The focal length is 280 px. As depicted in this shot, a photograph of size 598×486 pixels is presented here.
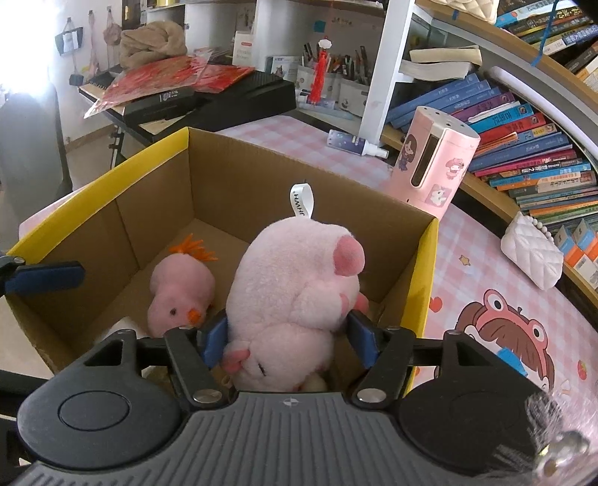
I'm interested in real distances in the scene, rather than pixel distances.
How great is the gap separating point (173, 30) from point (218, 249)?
98.1cm

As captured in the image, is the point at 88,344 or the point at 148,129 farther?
the point at 148,129

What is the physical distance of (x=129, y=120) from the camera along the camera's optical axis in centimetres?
46.4

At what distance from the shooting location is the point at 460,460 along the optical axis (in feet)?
0.106

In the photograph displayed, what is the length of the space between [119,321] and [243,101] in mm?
490

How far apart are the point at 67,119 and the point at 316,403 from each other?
2.637 meters

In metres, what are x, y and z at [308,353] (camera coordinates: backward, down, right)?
(-0.112, 0.044, 0.008)

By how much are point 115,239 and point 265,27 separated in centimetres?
72.4

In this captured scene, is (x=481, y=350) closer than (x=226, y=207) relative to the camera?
Yes

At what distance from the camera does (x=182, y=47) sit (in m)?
0.769

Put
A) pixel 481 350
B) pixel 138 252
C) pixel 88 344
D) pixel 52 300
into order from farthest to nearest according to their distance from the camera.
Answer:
pixel 138 252 > pixel 88 344 > pixel 52 300 > pixel 481 350

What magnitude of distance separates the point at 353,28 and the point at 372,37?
72mm

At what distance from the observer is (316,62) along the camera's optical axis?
0.651 meters

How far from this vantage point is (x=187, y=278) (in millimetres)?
207

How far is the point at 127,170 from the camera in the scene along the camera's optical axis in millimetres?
194

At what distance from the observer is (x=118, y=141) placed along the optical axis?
3.499ft

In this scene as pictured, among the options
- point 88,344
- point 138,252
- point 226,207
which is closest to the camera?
point 88,344

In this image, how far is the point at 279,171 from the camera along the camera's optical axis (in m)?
0.227

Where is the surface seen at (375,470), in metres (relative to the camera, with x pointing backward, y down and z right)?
(-0.036, 0.039, 0.015)

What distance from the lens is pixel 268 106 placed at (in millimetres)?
574

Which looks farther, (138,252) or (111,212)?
(138,252)

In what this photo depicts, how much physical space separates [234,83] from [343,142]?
313 millimetres

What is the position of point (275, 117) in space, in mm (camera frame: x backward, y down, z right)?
(-580, -296, -31)
